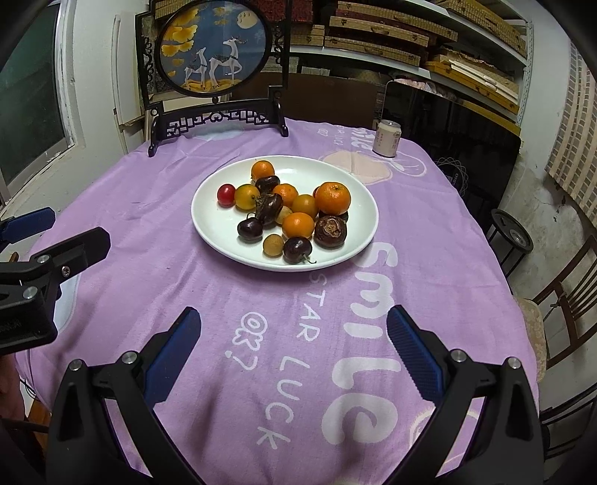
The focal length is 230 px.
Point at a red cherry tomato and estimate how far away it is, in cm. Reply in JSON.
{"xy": [226, 194], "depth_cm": 31.2}
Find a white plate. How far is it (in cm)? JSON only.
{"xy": [209, 220], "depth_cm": 29.0}
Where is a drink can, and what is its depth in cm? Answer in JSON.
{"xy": [387, 139], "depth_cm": 49.9}
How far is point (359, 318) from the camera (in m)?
0.22
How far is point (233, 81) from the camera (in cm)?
48.7
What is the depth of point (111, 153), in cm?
102.4
